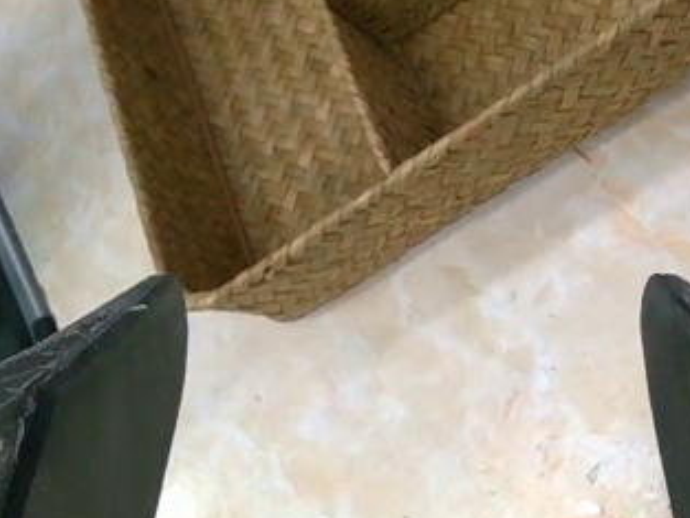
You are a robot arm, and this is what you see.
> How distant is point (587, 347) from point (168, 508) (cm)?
20.0 cm or so.
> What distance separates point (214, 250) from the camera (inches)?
Its depth is about 16.0 in.
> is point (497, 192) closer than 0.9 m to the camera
Yes.
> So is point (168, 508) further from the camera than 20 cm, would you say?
Yes.
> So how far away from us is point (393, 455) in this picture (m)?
The depth is 0.374 m.
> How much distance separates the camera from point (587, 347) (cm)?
Around 33.8 cm.
